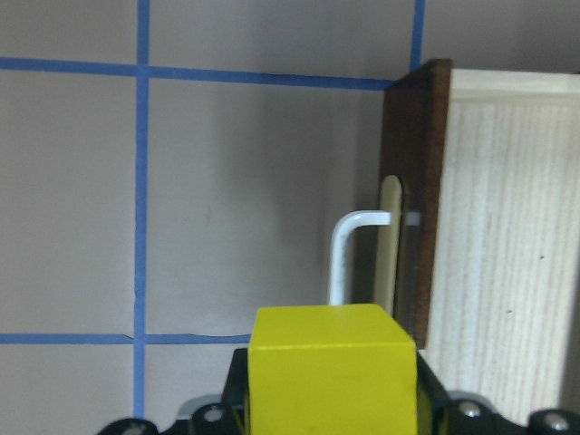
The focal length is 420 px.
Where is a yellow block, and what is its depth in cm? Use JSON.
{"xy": [333, 369], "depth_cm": 12.5}
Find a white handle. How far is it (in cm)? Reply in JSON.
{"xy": [365, 217], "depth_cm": 23.7}
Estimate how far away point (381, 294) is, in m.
0.252
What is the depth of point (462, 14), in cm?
38.4
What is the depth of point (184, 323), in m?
0.391
